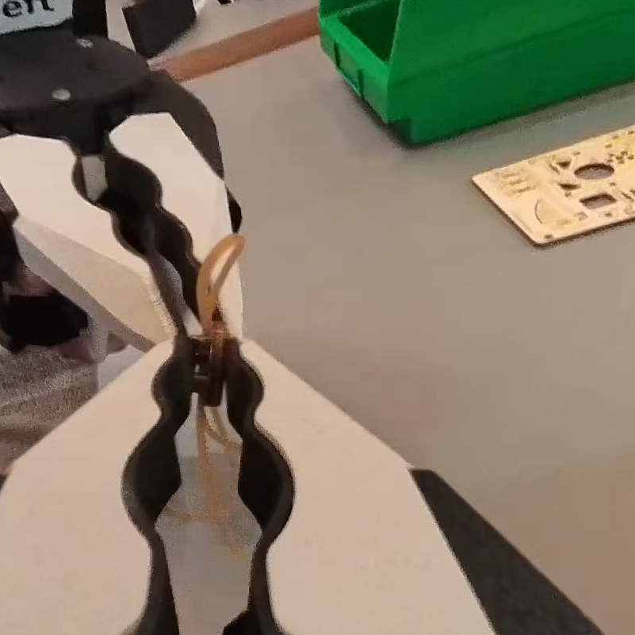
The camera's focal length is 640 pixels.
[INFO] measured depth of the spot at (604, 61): 51.4 cm
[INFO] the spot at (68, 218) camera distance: 17.0 cm
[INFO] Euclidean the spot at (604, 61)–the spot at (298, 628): 52.5 cm
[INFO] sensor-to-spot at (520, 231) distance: 40.7 cm
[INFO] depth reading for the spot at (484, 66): 48.9 cm
